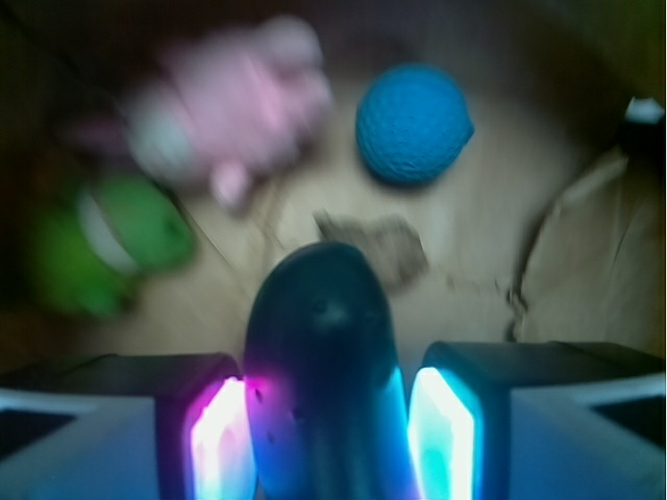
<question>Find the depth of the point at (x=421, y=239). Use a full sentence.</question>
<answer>The point at (x=421, y=239) has a depth from the camera of 15.2 cm.</answer>
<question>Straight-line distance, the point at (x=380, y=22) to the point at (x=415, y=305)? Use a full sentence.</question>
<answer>The point at (x=380, y=22) and the point at (x=415, y=305) are 11.7 cm apart.</answer>
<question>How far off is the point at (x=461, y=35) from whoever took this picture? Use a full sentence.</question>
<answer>The distance from the camera to the point at (x=461, y=35) comes out to 13.1 cm.</answer>
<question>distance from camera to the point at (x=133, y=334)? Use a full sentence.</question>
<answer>Seen from the camera, the point at (x=133, y=334) lies at a depth of 14.6 cm.</answer>
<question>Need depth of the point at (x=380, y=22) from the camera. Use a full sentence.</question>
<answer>The distance from the camera to the point at (x=380, y=22) comes out to 13.1 cm.</answer>
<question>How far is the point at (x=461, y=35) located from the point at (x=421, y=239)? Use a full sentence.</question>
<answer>The point at (x=461, y=35) and the point at (x=421, y=239) sit about 8.4 cm from each other.</answer>
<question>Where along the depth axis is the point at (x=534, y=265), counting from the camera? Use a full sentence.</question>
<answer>The point at (x=534, y=265) lies at roughly 15.4 cm from the camera.</answer>
